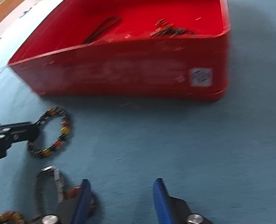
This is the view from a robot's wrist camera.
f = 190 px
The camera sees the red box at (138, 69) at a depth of 154 mm.
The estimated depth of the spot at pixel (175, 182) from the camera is 133 mm.
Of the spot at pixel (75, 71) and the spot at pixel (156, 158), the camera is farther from the spot at pixel (75, 71).
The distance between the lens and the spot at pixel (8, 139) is 147 mm.
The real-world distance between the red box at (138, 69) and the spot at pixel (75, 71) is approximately 65 mm.
